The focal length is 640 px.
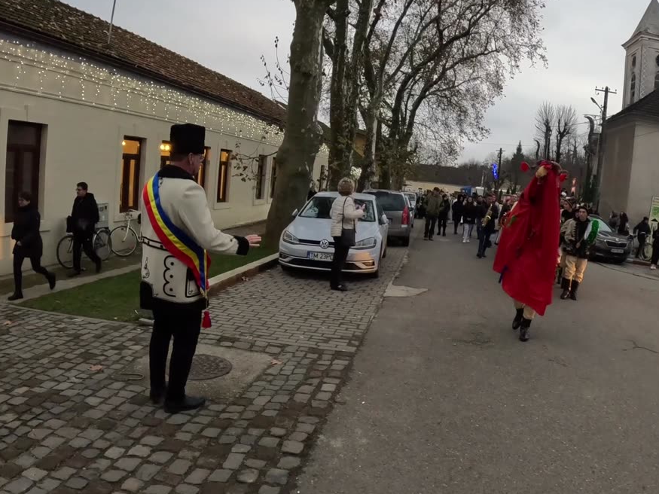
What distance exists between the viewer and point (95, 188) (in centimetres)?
1394

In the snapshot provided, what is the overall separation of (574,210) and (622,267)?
10806mm

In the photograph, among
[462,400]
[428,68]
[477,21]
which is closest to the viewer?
[462,400]

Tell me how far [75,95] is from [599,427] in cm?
1150

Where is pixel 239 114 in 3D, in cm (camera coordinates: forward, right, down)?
(2212, -308, -455)

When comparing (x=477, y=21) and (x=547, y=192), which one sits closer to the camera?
(x=547, y=192)

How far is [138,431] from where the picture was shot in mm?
4615

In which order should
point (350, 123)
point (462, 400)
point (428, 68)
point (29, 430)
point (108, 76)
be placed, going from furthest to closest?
point (428, 68) > point (350, 123) > point (108, 76) > point (462, 400) > point (29, 430)

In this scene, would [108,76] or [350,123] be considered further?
[350,123]

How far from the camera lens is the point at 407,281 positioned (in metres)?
12.1

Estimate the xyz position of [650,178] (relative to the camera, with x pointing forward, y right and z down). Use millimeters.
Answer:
(32301, 16495, -3507)

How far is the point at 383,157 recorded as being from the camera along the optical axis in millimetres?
30409

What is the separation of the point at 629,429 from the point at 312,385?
2.64 metres

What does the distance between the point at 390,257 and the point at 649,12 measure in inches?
1769

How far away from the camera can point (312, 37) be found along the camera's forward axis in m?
13.4

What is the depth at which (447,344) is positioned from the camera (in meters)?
7.34

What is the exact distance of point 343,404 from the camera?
523 centimetres

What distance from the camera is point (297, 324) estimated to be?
7.86 metres

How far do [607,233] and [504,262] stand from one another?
16146 millimetres

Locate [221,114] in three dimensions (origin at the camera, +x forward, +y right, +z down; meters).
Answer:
(20.43, -3.41, -4.17)

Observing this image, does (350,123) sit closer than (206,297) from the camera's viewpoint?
No

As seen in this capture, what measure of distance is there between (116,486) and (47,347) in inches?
128

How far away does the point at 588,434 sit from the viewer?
15.9 feet
